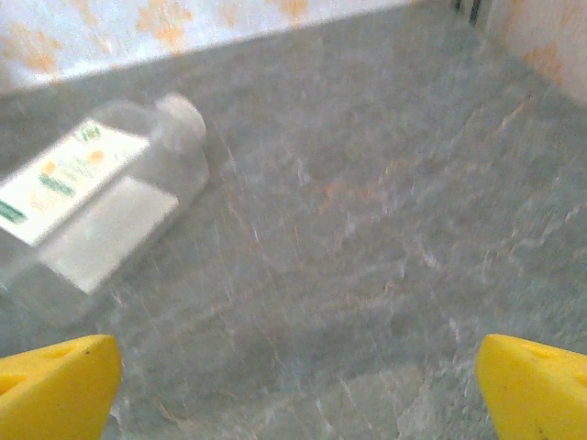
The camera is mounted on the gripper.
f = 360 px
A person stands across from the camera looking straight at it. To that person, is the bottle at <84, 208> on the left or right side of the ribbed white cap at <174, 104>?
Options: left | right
right
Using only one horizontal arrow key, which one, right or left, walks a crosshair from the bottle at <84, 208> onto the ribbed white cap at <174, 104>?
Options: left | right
right
